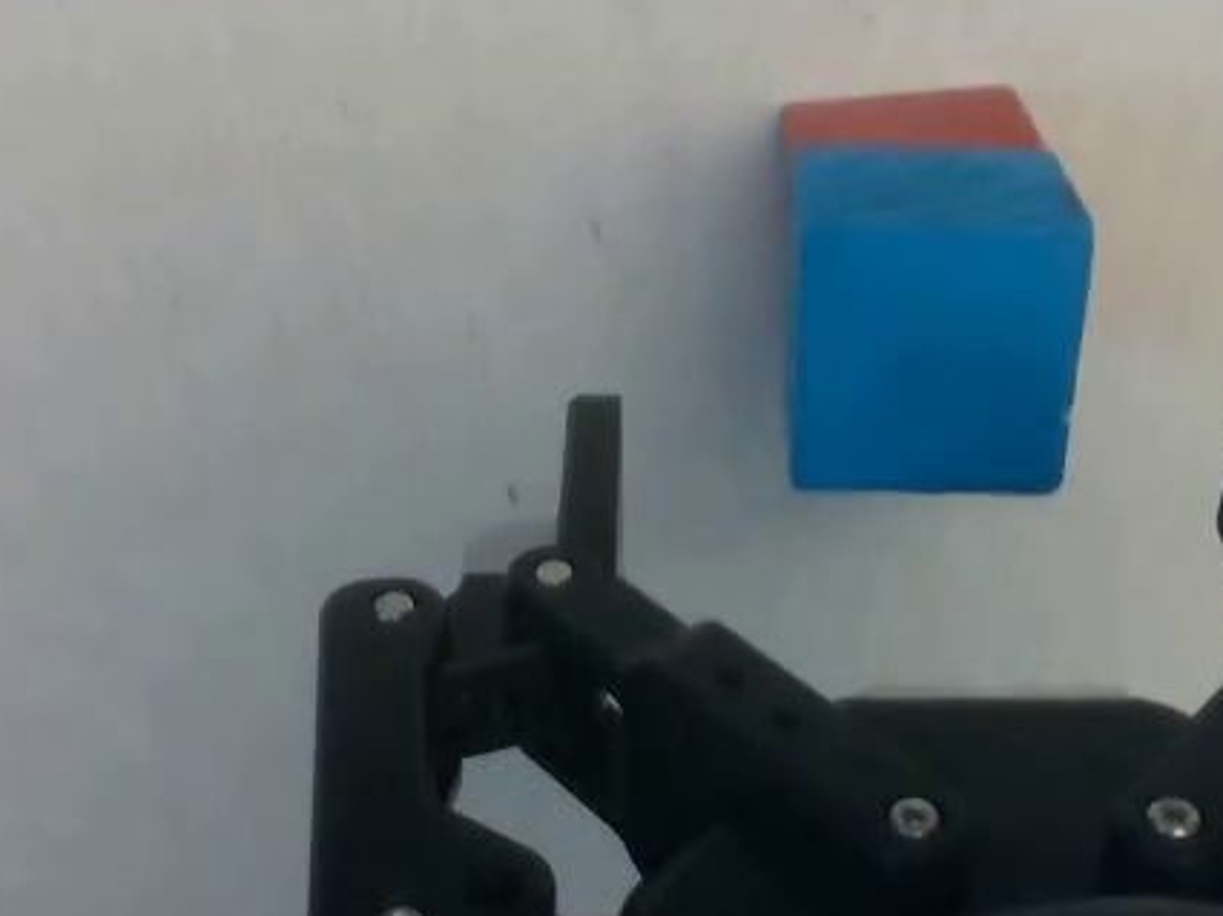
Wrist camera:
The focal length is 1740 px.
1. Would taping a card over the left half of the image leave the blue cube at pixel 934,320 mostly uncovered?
Yes.
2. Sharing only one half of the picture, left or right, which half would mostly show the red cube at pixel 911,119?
Right.
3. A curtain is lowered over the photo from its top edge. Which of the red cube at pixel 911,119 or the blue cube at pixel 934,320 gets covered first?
The red cube.
